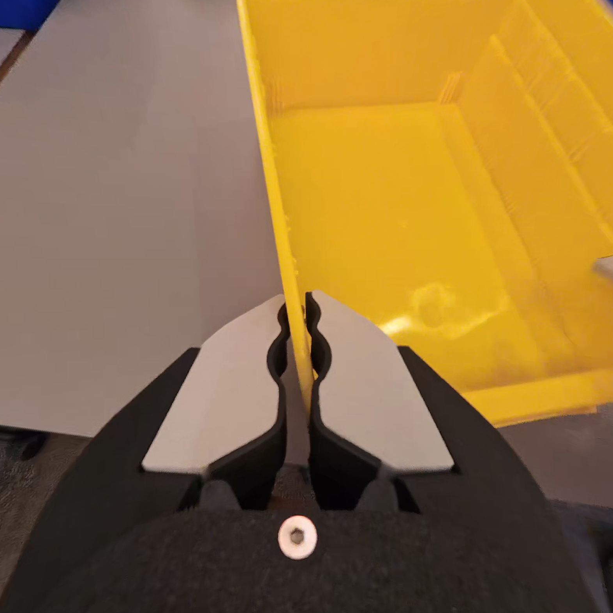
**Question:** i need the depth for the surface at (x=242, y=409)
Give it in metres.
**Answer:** About 0.074 m.

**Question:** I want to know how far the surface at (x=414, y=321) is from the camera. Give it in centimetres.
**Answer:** Roughly 21.3 cm from the viewpoint.

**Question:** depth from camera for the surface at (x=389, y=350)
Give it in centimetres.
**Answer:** It's about 9.3 cm away.

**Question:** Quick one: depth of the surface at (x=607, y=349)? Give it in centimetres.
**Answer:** Close to 19.1 cm.

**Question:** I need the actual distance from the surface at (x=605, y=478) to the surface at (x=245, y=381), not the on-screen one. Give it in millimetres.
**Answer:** 236 mm or so.

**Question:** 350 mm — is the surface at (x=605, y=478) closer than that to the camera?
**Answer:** yes

